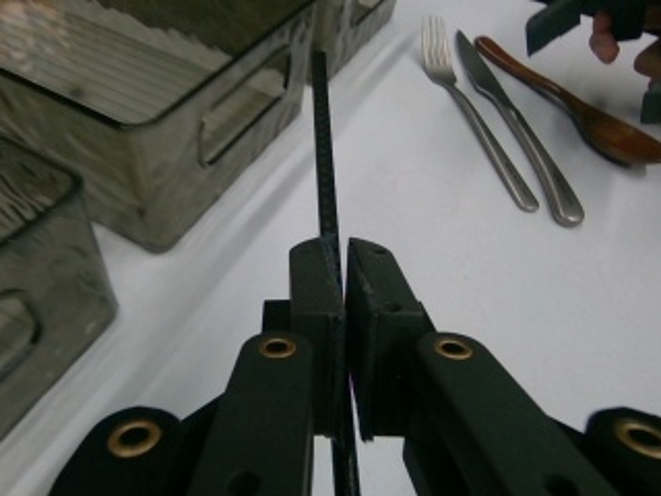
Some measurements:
Comparing how far the chopstick near (323,143) and the knife near (521,133) are from the camera, the nearer is the chopstick.
Comparing how far the wooden spoon near (581,108) and the point at (403,228) are from the camera, the nearer is the point at (403,228).
Comparing how far the point at (354,40) and the point at (98,296) are from the camera, the nearer is the point at (98,296).
Comparing how far the point at (98,135) and the point at (354,174) are from the camera, the nearer is the point at (98,135).
Comparing how far the point at (15,298) and the point at (52,67) are from the camera, the nearer is the point at (15,298).
